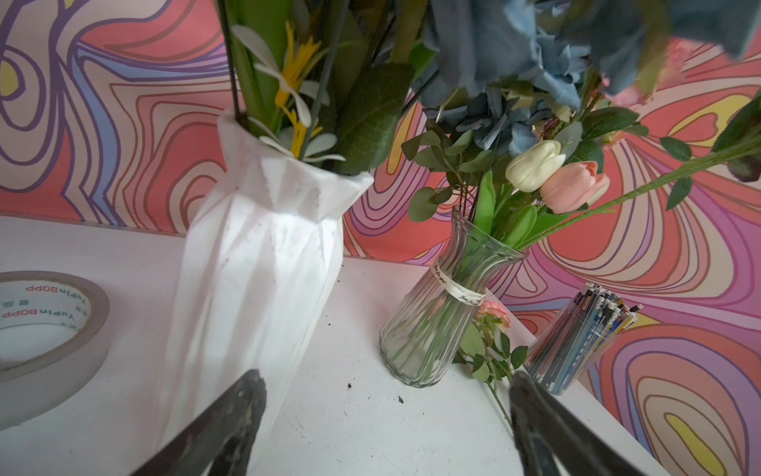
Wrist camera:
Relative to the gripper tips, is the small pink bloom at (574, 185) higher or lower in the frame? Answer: higher
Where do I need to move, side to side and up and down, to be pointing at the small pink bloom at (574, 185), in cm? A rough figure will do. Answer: right by 15; up by 2
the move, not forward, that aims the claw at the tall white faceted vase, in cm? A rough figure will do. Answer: left by 5; up by 3
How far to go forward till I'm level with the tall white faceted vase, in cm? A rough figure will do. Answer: 3
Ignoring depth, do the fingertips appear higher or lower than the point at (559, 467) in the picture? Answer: higher
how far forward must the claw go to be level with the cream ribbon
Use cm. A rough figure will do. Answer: 18
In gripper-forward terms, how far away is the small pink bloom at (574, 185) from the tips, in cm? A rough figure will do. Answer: 14
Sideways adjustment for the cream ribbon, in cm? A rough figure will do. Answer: right by 9
